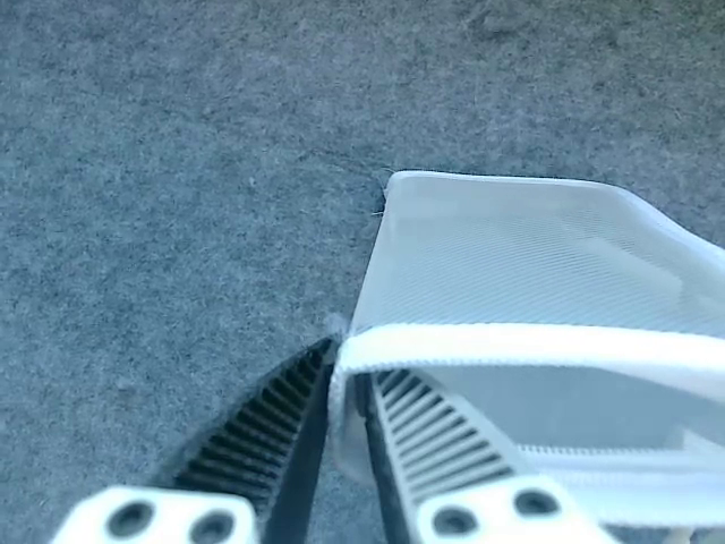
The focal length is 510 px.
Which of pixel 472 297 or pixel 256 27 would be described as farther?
pixel 256 27

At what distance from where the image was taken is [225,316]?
0.282 m

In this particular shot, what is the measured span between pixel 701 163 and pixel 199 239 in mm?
285

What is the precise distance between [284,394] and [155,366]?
197 mm

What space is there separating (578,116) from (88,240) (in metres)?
0.292

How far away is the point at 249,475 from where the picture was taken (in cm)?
8.7

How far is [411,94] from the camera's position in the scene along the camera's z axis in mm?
307

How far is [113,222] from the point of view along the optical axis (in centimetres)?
29.9

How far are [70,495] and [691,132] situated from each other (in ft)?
1.283

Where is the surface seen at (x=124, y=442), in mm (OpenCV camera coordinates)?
(-124, 92, 271)

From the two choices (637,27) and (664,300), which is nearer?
(664,300)

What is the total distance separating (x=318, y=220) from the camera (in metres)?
0.292

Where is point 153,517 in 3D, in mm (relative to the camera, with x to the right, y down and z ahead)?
(-30, 36, 74)

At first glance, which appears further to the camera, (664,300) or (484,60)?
(484,60)

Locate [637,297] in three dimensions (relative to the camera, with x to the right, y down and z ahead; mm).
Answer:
(132, 14, 245)

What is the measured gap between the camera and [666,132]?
0.955ft

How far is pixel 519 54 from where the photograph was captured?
30.9cm

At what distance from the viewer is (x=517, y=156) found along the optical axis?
294 mm

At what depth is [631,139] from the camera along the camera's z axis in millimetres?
292

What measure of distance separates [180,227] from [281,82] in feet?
0.352

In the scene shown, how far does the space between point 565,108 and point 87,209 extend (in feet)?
0.937
